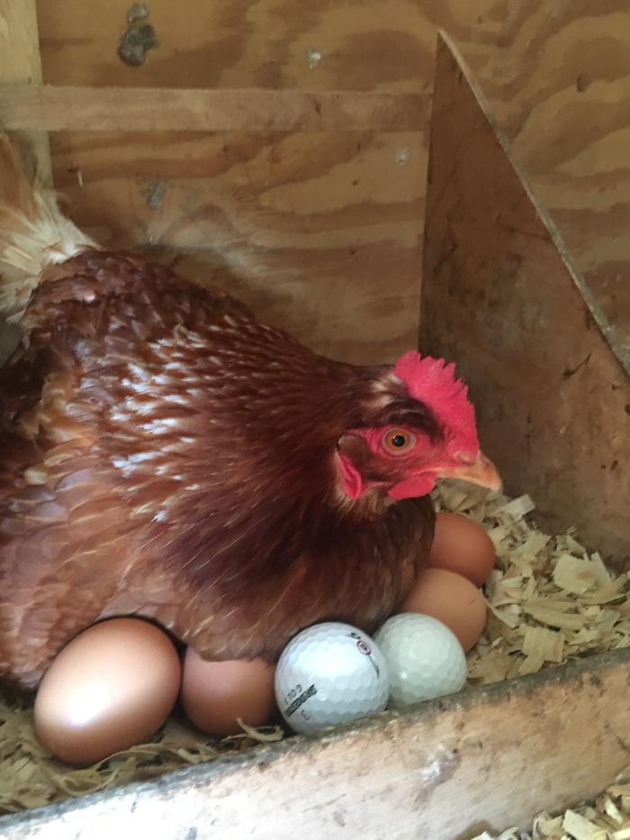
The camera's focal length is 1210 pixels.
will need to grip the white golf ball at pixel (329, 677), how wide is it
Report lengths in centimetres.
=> 4.2 centimetres
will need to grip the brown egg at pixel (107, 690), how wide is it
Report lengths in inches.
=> 1.8 inches
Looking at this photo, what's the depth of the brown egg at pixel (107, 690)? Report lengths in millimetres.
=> 436 millimetres
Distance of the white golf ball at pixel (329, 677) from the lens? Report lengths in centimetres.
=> 44.0 centimetres
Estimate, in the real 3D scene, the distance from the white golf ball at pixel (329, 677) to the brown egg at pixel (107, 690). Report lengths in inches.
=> 3.2 inches
